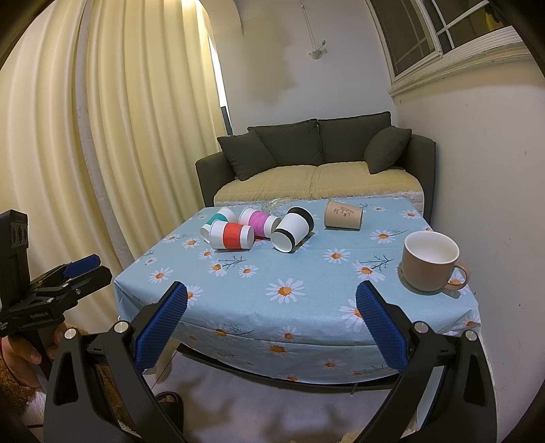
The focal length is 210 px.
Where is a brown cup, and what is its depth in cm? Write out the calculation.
Location: (342, 215)
Opposite edges: (340, 229), (346, 204)
Size in pixels = √((346 − 340)² + (229 − 204)²) = 26 px
Physical size ≈ 6.1 cm
Distance from the camera = focal length × physical size ÷ size in pixels = 210 × 6.1 ÷ 26 = 49.3 cm
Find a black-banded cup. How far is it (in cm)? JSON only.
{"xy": [293, 229], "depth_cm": 43.5}
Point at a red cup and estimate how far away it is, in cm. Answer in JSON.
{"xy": [232, 235], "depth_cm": 46.5}
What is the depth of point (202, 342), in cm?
40.2
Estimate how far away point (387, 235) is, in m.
0.425
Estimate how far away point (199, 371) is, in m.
0.578
